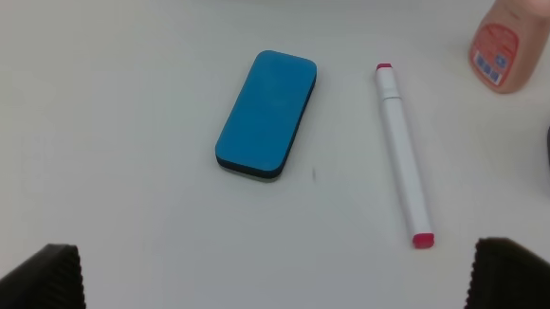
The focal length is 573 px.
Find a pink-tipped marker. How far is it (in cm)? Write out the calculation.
Pixel: (404, 154)
Edge pixels: (391, 159), (414, 154)
Size in the image = √((414 − 391)² + (159 − 154)²) = 24 px
Actual size ≈ 1.6 cm
Distance = focal length × actual size ÷ size in the image = 573 × 1.6 ÷ 24 = 38.2 cm
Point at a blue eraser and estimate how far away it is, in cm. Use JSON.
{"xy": [267, 114], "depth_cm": 41.5}
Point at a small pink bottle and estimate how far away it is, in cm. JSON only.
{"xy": [513, 28], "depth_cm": 39.1}
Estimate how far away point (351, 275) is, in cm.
35.0
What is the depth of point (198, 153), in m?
0.405
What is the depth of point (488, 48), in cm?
42.6
